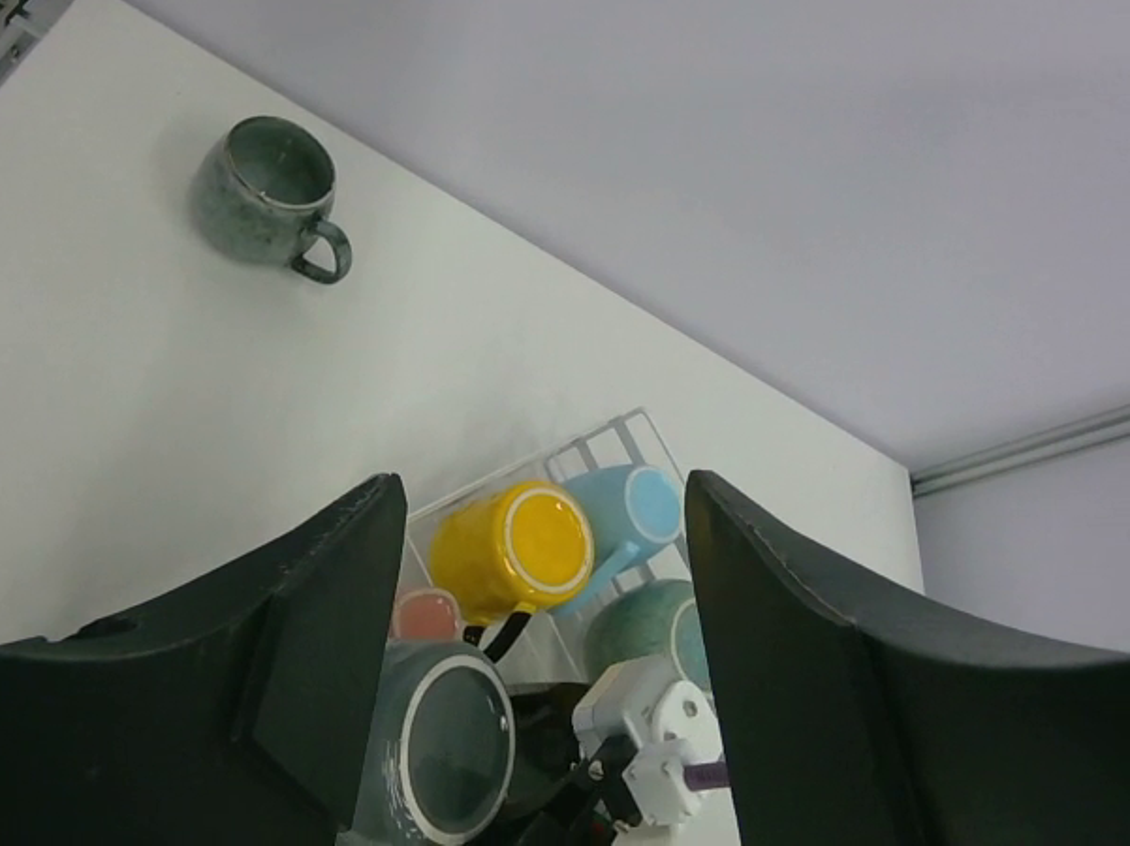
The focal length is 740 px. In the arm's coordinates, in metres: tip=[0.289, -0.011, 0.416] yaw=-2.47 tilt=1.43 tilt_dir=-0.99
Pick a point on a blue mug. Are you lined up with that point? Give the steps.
Blue mug: at (630, 502)
Going straight down, the gripper lands at: (168, 705)
Gap right in the picture ≈ 0.239 m
Gap up in the picture ≈ 0.136 m
Picture right, in the arm's axes = (cos(yaw), sin(yaw)) = (cos(-2.47), sin(-2.47)) = (-0.783, -0.622)
Picture up, in the arm's axes = (-sin(yaw), cos(yaw)) = (0.622, -0.783)
Move = gap right * picture right + gap up * picture up = 0.239 * (-0.783, -0.622) + 0.136 * (0.622, -0.783) = (-0.103, -0.255) m
Goal = tip + move = (0.289, -0.011) + (-0.103, -0.255) = (0.186, -0.266) m
Distance to move = sqrt((-0.103)^2 + (-0.255)^2) = 0.275 m
Lined up (within 0.02 m)? 0.275 >= 0.02, so no
